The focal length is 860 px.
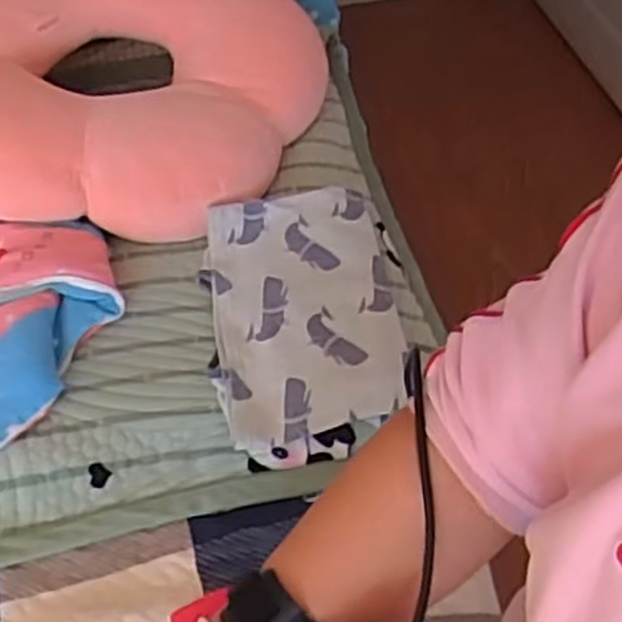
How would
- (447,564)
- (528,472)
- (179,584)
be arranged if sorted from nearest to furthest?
(528,472) → (447,564) → (179,584)

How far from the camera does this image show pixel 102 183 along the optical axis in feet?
3.321

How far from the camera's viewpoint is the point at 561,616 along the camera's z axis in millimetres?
320

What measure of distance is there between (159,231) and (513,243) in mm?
982

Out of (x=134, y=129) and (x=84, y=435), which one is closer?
(x=84, y=435)

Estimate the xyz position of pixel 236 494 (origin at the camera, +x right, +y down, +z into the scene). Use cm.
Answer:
(-7.3, 18.1, 86.3)

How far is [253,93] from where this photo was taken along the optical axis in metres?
1.120

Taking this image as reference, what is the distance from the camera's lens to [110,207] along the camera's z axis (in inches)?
40.52

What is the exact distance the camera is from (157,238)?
1.066m

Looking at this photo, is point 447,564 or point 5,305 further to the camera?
point 5,305

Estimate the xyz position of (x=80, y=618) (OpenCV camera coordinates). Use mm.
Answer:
(-207, 277, 794)

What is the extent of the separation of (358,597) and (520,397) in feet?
0.438

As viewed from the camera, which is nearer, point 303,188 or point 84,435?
point 84,435

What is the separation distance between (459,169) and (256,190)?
0.990 meters

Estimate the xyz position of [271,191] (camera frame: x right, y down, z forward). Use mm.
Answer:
(-51, -153, 1100)

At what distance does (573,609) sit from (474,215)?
5.224ft

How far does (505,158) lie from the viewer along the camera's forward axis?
1.983 meters

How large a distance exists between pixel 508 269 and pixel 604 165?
373mm

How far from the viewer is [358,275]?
3.283ft

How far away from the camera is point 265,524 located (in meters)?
0.847

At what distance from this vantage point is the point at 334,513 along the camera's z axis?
0.449 m

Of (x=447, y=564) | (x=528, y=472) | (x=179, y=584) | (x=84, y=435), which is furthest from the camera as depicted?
(x=84, y=435)

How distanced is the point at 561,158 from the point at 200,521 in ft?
4.730
